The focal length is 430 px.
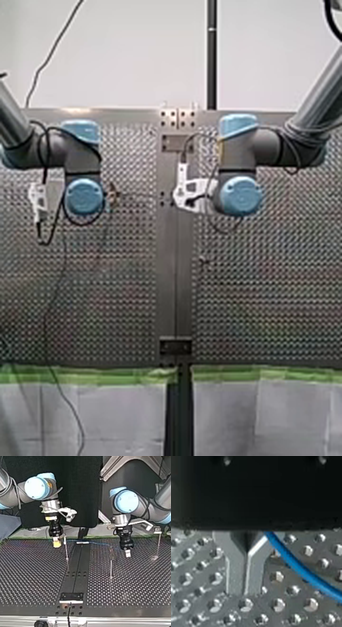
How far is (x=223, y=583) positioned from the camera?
0.923 feet

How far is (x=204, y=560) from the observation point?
0.292 metres

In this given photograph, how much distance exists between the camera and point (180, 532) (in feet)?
1.005

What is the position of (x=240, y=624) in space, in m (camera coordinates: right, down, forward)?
(-0.010, 0.051, 0.265)

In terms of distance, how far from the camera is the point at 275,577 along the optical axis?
28.7 cm

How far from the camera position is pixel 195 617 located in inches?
10.58

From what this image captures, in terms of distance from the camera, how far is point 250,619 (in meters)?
0.267

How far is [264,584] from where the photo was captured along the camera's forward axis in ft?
0.918

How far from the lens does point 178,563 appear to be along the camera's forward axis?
291 millimetres

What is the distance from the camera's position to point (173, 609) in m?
0.272
